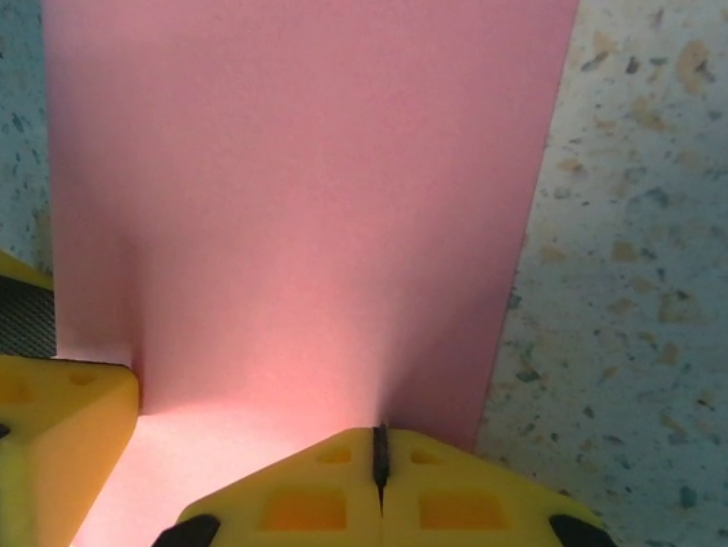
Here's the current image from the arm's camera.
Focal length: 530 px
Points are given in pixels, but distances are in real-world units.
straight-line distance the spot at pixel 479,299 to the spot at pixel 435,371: 0.6 inches
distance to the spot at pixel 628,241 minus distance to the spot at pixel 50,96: -2.0 inches
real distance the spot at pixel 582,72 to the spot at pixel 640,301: 1.2 inches
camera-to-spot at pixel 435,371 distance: 3.4 inches
